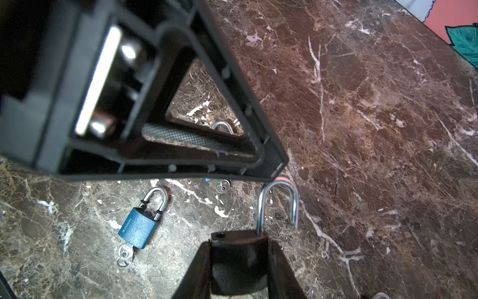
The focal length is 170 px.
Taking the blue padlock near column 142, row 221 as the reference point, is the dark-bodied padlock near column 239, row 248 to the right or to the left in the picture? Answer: Right
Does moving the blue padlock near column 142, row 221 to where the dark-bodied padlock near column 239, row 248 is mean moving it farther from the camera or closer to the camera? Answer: Closer
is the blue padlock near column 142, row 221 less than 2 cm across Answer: No
